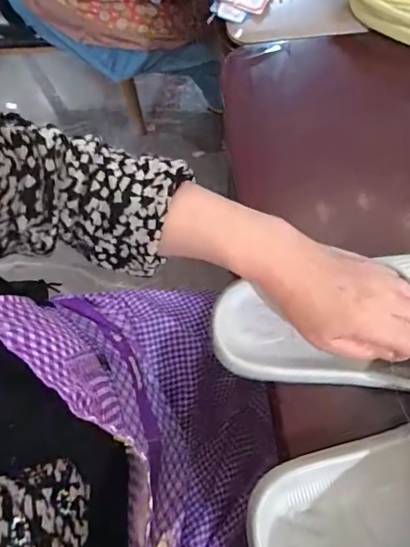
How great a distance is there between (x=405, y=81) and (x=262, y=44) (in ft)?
0.613

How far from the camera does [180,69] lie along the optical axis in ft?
3.079

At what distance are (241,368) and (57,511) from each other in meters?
0.163

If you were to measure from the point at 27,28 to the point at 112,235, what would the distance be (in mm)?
822

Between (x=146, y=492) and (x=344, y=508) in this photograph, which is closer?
(x=146, y=492)

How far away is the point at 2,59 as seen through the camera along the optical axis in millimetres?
1436

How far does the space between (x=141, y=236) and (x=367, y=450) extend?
22.9 centimetres

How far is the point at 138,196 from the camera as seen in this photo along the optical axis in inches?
13.13

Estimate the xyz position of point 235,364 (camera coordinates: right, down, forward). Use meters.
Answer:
(0.026, 0.070, 0.371)

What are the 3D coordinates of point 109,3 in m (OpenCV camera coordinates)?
(-0.187, -0.527, 0.824)

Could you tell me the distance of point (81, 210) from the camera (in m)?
0.345

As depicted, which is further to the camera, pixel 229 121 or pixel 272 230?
pixel 229 121

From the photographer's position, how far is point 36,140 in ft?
1.064

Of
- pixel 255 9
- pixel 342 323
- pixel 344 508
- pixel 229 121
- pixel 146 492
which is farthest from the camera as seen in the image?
pixel 229 121

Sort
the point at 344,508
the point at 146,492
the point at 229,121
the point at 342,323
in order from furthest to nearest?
1. the point at 229,121
2. the point at 344,508
3. the point at 342,323
4. the point at 146,492

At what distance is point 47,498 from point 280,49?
47.5cm

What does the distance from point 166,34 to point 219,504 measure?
0.797 m

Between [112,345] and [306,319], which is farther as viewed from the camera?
[112,345]

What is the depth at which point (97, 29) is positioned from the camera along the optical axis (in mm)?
850

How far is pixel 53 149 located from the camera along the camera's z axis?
325 mm

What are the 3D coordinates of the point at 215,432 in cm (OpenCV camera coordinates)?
(1.7, 19.3, 59.8)

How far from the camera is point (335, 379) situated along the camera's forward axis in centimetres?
36.4

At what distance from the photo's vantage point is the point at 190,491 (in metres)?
0.539
